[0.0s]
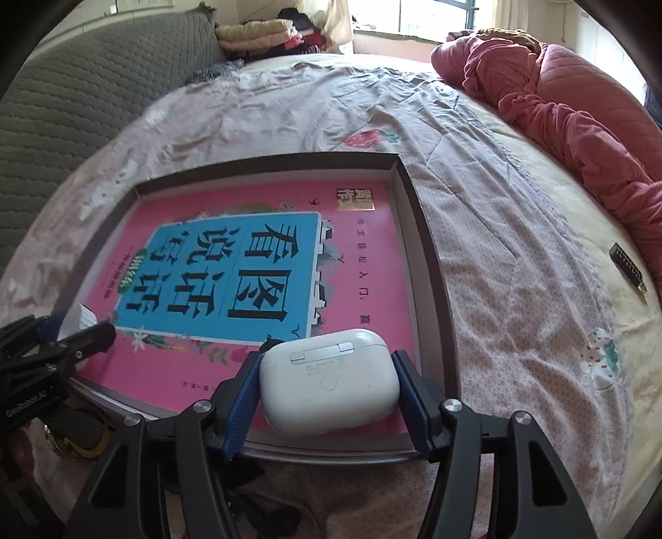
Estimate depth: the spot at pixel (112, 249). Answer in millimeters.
Somewhere near 198 mm.
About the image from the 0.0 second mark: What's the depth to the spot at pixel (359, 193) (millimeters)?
The camera is 213 mm from the spot at pixel (359, 193).
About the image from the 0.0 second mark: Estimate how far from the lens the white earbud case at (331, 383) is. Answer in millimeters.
The camera is 93 mm from the white earbud case at (331, 383).
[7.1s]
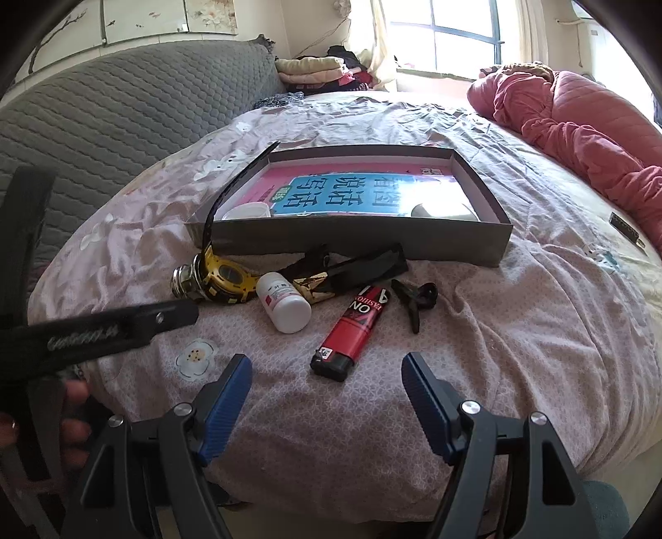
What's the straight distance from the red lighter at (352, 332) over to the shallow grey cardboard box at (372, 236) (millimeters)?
The distance is about 80 mm.
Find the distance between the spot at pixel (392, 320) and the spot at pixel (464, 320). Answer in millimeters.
About 49 mm apart.
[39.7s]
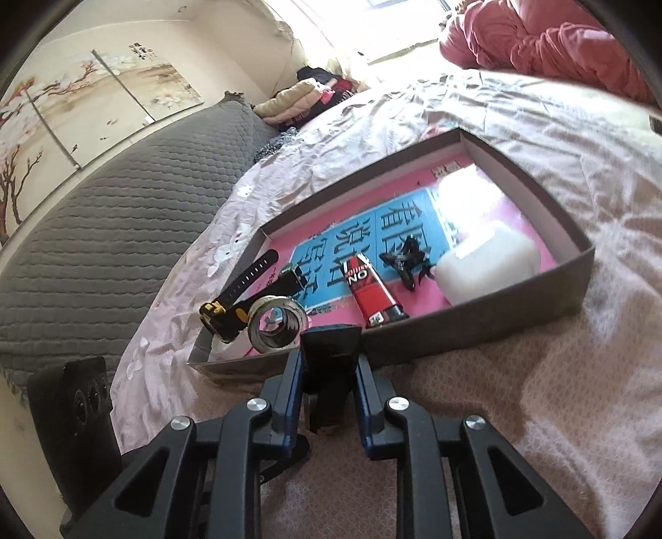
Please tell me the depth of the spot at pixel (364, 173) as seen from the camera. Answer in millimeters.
Approximately 278 mm.
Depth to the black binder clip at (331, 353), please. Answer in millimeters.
Somewhere near 106 mm.
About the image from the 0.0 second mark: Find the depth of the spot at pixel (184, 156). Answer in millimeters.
It's 313 mm away.
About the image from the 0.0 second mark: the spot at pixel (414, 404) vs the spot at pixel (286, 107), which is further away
Probably the spot at pixel (286, 107).
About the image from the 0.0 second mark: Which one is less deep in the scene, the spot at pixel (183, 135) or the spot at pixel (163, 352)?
The spot at pixel (163, 352) is closest.
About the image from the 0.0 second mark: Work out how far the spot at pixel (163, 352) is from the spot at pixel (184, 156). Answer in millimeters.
It comes to 330 mm.
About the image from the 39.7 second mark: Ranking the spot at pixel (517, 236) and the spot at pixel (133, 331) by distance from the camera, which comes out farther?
The more distant is the spot at pixel (133, 331).
